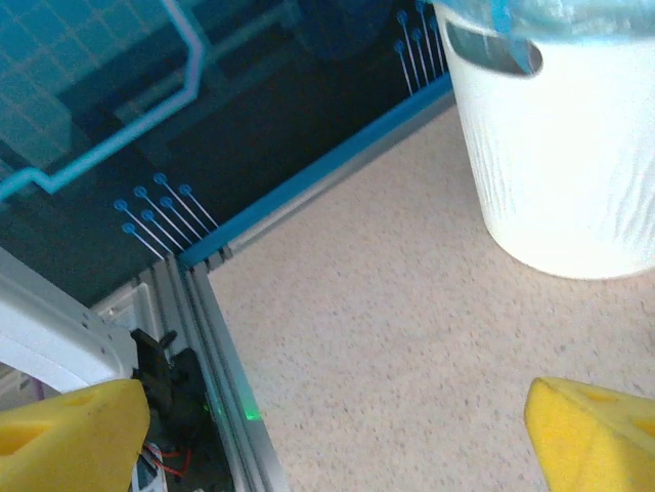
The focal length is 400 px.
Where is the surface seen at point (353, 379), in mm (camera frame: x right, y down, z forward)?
(27, 142, 439)

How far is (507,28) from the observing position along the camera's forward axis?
0.23 meters

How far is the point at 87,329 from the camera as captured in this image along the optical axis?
1.101ft

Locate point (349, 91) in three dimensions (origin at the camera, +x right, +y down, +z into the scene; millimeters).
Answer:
(35, -268, 678)

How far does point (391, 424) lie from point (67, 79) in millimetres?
558

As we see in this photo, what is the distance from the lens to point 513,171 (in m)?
0.34

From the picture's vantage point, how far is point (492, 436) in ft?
1.18

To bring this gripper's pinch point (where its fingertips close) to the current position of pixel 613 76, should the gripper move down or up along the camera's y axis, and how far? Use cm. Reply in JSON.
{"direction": "up", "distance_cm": 13.4}

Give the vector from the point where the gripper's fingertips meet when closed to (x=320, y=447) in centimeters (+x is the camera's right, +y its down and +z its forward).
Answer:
(-1.0, 16.7, 31.5)

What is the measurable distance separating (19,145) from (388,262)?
1.642 feet

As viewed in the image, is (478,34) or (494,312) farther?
(494,312)

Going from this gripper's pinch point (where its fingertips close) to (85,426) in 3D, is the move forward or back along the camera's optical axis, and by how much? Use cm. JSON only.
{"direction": "back", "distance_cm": 2.2}

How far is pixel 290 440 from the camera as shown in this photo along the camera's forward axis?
1.391ft

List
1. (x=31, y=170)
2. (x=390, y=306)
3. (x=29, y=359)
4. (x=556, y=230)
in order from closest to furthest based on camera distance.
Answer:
1. (x=29, y=359)
2. (x=556, y=230)
3. (x=390, y=306)
4. (x=31, y=170)

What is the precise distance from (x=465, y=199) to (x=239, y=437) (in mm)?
407

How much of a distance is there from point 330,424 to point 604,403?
1.246 feet

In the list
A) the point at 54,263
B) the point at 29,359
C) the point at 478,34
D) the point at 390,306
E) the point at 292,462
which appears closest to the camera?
the point at 478,34

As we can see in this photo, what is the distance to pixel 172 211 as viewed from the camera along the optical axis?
2.168ft

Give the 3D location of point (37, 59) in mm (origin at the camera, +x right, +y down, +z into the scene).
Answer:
(-348, -226, 473)

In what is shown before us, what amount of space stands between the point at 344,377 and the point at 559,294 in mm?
244

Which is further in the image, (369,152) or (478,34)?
(369,152)

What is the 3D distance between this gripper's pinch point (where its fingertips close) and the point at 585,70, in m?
0.24

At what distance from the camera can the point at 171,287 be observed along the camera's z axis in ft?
2.12

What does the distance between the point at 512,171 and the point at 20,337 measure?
1.340 feet

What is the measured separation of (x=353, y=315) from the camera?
0.49m

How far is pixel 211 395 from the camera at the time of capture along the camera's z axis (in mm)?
497
